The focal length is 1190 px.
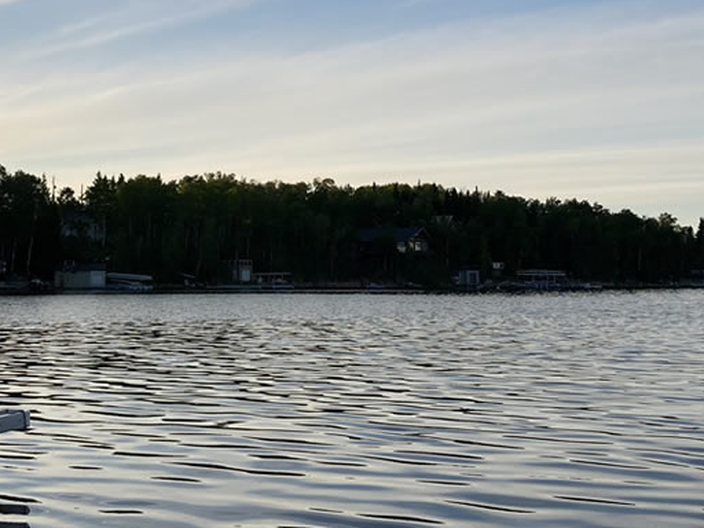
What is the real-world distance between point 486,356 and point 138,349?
1478 cm

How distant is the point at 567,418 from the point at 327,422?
5358 millimetres

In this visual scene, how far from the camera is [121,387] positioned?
111 ft

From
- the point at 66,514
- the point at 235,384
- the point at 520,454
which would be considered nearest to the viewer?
the point at 66,514

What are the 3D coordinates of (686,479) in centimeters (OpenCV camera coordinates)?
(525, 337, 1928)

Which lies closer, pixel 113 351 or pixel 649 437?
pixel 649 437

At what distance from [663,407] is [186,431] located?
11706mm

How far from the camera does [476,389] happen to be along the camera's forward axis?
1325 inches

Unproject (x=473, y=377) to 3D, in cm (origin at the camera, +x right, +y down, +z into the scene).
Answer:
(376, 352, 3762)

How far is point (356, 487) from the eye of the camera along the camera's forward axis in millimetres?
18497

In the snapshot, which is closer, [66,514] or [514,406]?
[66,514]

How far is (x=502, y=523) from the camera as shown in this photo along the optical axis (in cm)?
1603

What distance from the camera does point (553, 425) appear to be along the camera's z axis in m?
25.7

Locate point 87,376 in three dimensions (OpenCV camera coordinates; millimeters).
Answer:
(-8391, 3553, 37544)

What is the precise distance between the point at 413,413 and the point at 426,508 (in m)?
11.1

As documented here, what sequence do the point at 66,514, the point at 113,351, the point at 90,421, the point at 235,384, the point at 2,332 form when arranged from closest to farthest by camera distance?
the point at 66,514
the point at 90,421
the point at 235,384
the point at 113,351
the point at 2,332

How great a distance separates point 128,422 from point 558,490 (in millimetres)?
11068

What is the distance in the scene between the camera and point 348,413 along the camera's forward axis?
27.9 m

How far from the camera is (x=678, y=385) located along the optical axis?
34899mm

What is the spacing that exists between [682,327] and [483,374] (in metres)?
39.3

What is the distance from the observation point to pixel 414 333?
67500 millimetres

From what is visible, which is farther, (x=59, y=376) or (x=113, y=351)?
(x=113, y=351)

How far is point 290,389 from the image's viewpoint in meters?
33.6
